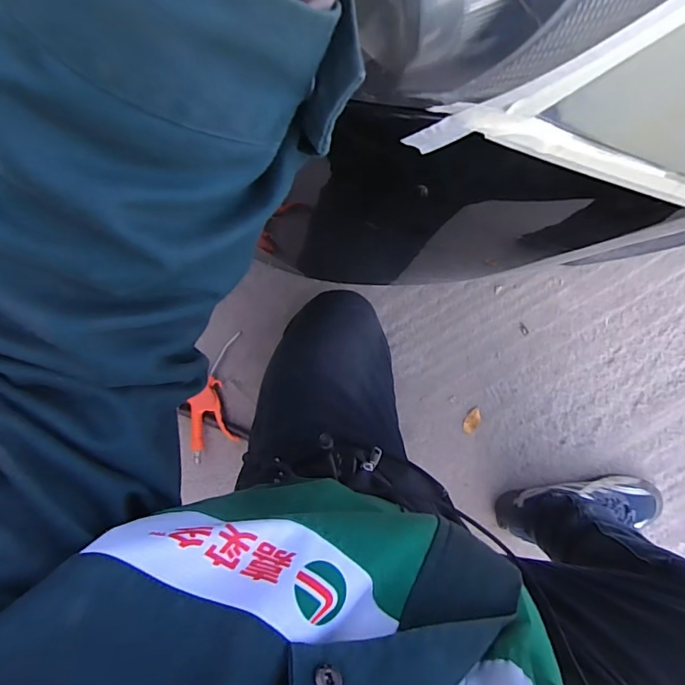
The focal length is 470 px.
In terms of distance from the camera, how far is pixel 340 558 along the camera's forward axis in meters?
0.24

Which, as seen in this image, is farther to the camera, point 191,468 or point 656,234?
point 191,468

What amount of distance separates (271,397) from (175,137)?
551mm

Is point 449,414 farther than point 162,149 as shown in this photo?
Yes

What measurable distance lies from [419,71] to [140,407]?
0.20m

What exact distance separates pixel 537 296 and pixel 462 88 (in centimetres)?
70.4

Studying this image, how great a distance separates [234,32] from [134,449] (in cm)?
18.8

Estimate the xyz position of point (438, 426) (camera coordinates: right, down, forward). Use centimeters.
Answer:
(17.9, 15.6, 87.4)

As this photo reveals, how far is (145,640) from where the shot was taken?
183mm

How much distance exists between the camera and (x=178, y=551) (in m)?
0.20

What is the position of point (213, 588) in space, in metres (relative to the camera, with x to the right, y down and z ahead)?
(-0.055, 0.104, 0.200)

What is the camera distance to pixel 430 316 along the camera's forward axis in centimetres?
87.3

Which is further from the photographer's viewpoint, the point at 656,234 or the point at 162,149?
the point at 656,234

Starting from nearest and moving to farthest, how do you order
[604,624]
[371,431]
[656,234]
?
[604,624]
[371,431]
[656,234]

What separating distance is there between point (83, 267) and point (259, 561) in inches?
5.94

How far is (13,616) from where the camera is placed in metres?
0.17

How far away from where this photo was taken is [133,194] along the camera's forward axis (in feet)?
0.47

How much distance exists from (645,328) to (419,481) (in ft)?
1.91

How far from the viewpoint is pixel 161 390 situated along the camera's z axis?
0.25m

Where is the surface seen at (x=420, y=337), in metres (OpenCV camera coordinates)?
(0.145, -0.009, 0.877)

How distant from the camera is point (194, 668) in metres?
0.18

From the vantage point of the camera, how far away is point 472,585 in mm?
281

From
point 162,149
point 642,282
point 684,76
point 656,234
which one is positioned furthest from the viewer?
point 642,282
